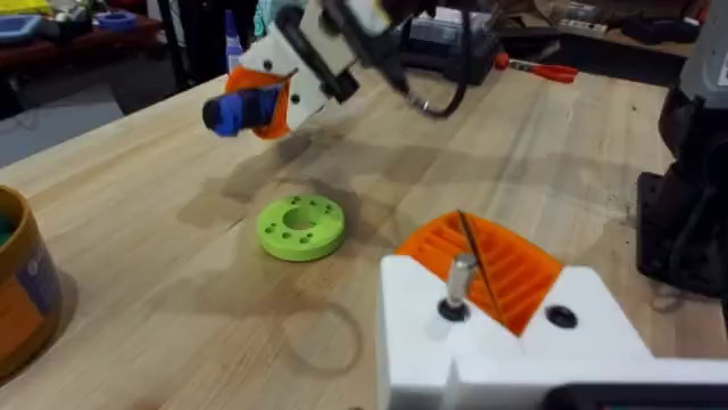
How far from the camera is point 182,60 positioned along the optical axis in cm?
237.0

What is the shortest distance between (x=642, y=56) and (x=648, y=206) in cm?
160.9

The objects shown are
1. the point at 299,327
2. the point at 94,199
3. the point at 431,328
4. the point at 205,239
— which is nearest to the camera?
the point at 431,328

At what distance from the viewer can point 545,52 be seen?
57.04 inches

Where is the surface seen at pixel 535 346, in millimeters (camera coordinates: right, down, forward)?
(45, 35, 107)

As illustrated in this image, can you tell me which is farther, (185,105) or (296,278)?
(185,105)

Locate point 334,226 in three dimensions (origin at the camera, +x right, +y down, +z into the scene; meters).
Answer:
(-0.026, 0.017, 0.413)

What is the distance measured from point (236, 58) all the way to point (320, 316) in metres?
0.553

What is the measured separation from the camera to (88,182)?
0.494 meters

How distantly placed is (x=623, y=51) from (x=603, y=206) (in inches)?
63.10

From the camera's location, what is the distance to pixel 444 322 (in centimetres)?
11.3

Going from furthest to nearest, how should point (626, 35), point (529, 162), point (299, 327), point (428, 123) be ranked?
point (626, 35) > point (428, 123) > point (529, 162) > point (299, 327)

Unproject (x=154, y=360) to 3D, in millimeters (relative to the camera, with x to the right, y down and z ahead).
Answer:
(-156, 114, 313)

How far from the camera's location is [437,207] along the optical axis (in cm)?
48.0

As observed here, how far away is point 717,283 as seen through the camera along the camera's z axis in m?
0.388

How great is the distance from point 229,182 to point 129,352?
0.771 ft

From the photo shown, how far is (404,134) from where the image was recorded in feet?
2.025

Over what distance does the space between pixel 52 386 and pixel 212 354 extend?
0.355 ft

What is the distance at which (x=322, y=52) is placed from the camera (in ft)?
1.270

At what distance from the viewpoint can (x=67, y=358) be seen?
0.313m

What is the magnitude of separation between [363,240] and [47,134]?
127.6cm

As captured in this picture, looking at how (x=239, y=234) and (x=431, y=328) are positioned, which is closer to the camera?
(x=431, y=328)
